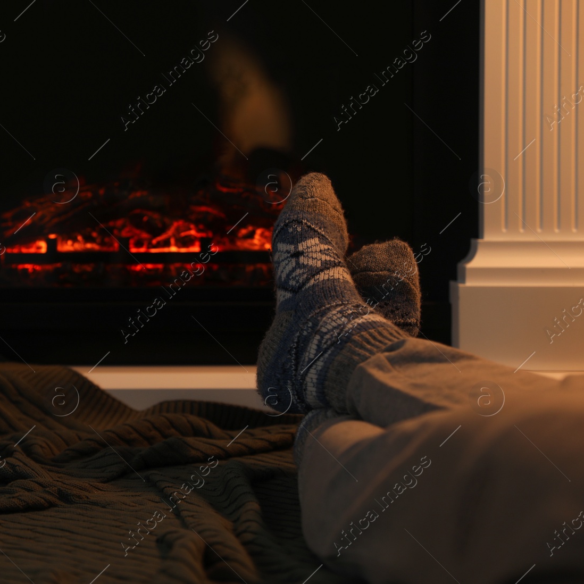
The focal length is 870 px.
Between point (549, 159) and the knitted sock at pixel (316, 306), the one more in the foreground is the knitted sock at pixel (316, 306).
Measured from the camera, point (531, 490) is 62 centimeters away.
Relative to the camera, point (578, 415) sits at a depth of 62 centimeters.
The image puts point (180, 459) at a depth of 94 centimeters.
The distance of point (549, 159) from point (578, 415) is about 80 centimeters.
